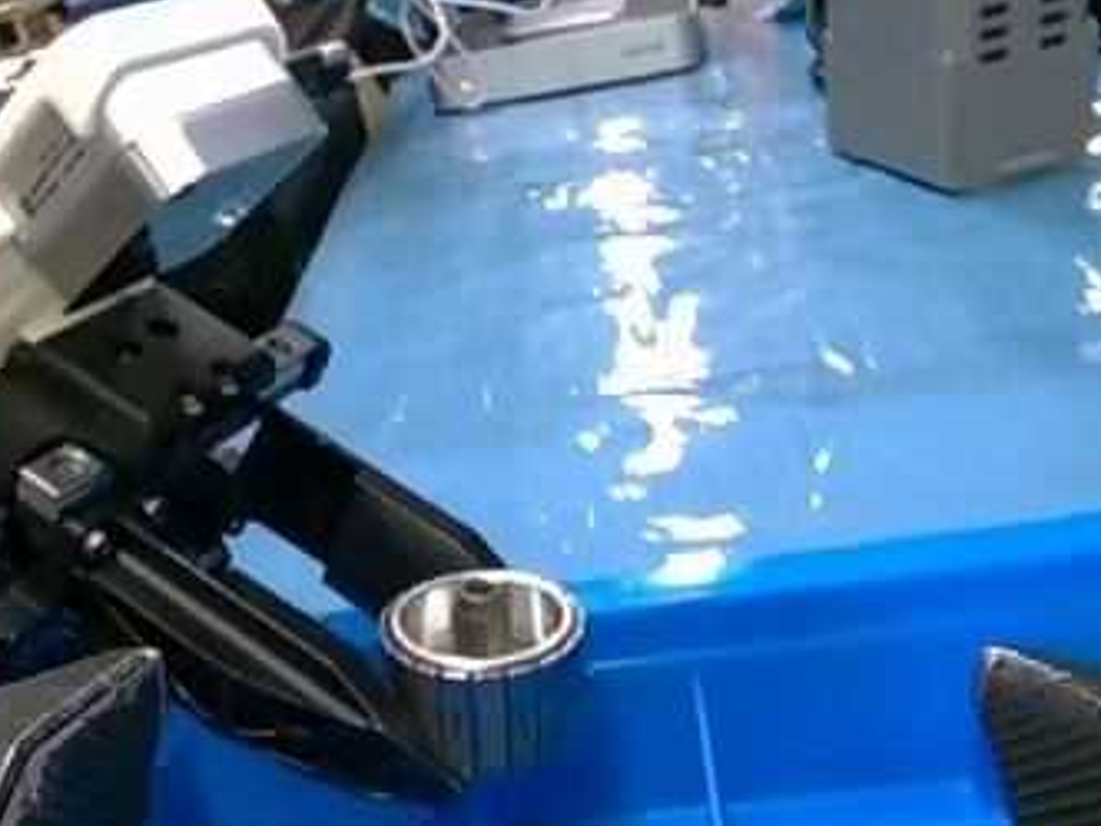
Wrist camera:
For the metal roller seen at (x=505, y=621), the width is 31 mm.
